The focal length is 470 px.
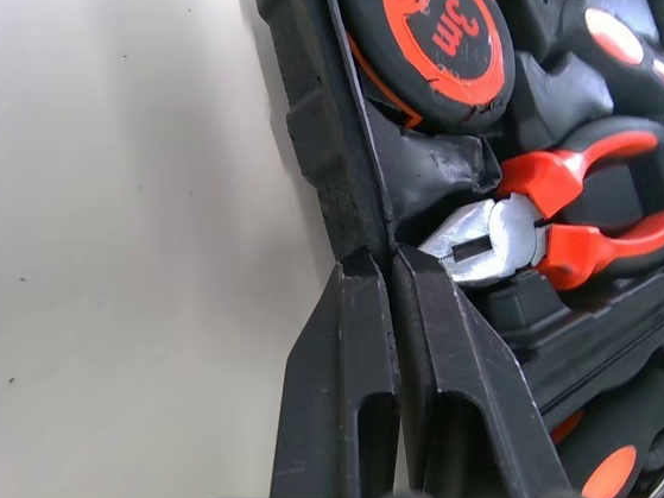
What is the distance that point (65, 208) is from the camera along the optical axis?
9.5 cm

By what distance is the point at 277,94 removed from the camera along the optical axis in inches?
4.87

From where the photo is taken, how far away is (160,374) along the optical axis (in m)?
0.10

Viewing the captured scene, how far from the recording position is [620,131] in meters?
0.15

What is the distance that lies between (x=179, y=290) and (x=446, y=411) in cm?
6.5

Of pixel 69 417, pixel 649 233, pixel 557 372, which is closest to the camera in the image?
pixel 69 417

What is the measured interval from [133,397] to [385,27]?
0.10 metres

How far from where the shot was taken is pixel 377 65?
106 mm

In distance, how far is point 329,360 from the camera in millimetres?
65

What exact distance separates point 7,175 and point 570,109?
5.94 inches

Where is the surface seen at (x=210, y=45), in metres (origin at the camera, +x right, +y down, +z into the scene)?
(-0.030, -0.051, 0.116)

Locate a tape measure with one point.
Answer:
(441,23)

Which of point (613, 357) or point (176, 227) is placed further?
point (613, 357)

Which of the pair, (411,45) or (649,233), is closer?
(411,45)

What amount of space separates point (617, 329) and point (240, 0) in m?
0.14

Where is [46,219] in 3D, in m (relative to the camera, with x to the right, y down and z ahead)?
(-0.056, -0.006, 0.093)

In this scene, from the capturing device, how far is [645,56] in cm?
16.6

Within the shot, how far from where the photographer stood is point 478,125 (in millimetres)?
121
